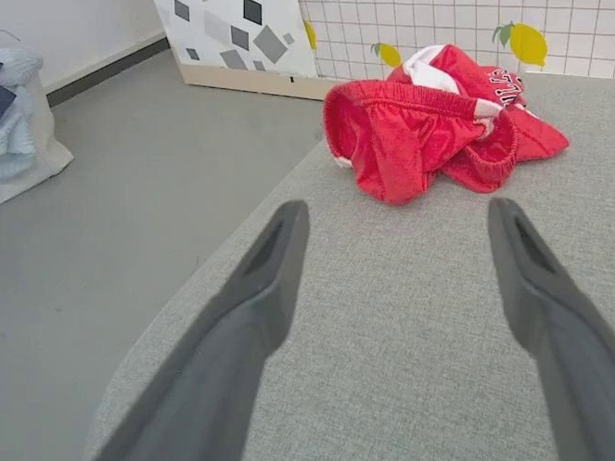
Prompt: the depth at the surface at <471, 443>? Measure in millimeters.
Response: 218 millimeters

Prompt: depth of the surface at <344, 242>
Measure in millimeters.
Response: 336 millimeters

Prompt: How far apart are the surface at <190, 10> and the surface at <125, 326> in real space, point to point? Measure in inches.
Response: 38.6 inches

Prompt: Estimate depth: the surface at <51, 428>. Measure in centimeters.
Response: 76.1 centimeters

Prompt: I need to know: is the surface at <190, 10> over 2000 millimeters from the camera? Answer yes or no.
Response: No

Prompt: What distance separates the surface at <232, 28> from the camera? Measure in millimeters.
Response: 1336 millimeters

